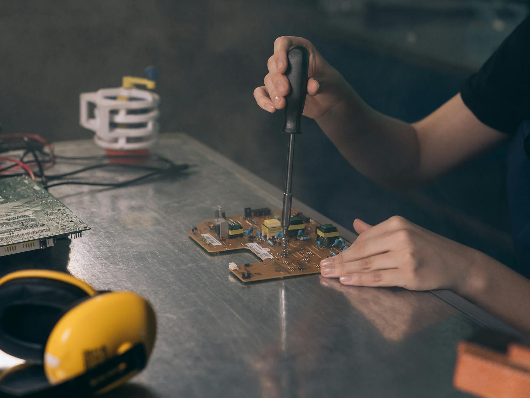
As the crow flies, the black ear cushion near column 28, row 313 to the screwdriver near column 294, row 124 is 35.9 cm.
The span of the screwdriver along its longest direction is 23.3 cm.
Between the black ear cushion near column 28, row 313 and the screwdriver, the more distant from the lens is the screwdriver.
